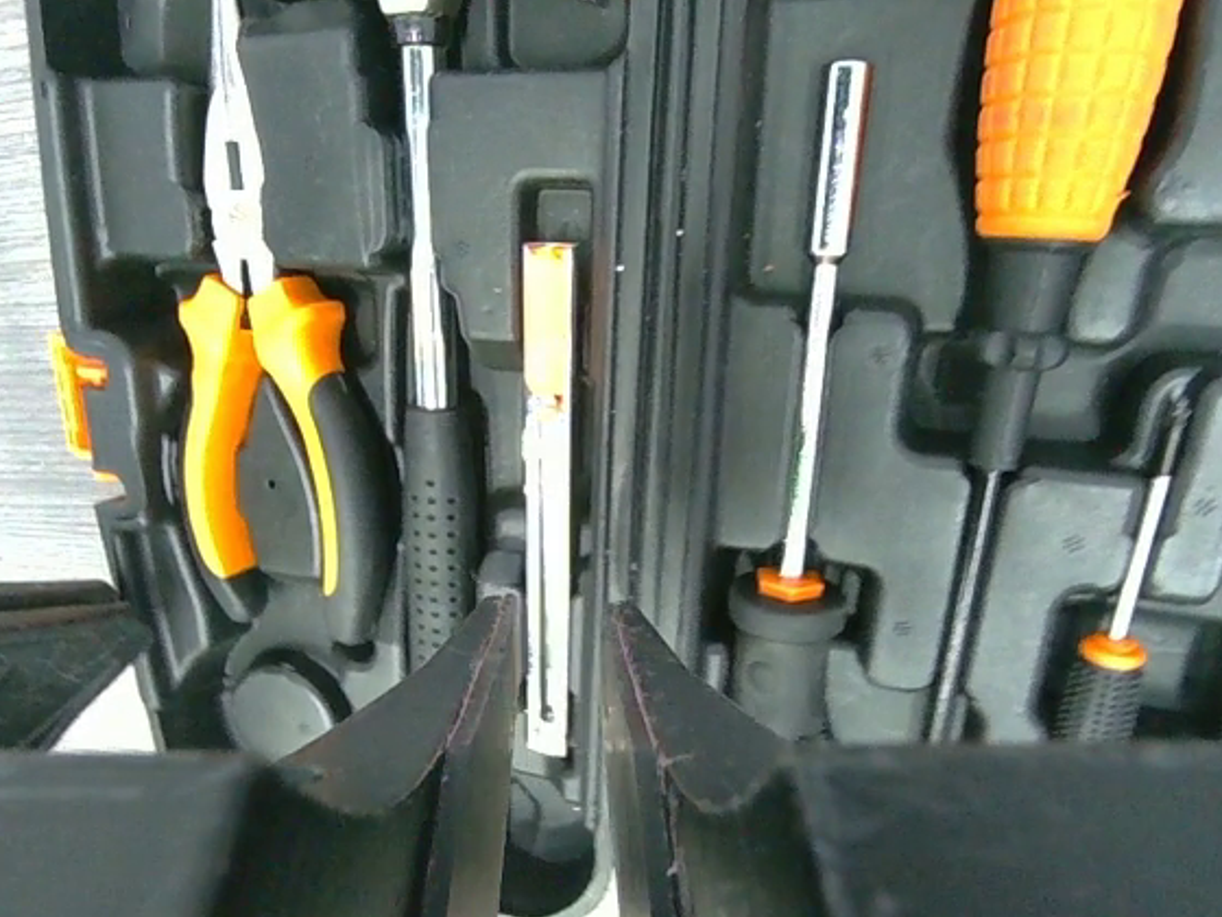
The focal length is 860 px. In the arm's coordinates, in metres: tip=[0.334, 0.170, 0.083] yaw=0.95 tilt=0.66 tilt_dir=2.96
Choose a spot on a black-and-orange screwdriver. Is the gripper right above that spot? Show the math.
Black-and-orange screwdriver: pixel (1076, 51)
Spot straight below the gripper: (616, 547)
Gap right in the picture: about 0.076 m
Gap up in the picture: about 0.092 m
Picture right, in the arm's axes = (cos(yaw), sin(yaw)) = (cos(0.95), sin(0.95)) = (0.582, 0.813)
Picture up, in the arm's axes = (-sin(yaw), cos(yaw)) = (-0.813, 0.582)
Move = gap right * picture right + gap up * picture up = 0.076 * (0.582, 0.813) + 0.092 * (-0.813, 0.582) = (-0.031, 0.115) m
New position = tip + move = (0.334, 0.170) + (-0.031, 0.115) = (0.303, 0.285) m
Length of the move = sqrt((-0.031)^2 + 0.115^2) = 0.119 m
Lined up (within 0.02 m)? 0.119 >= 0.02, so no
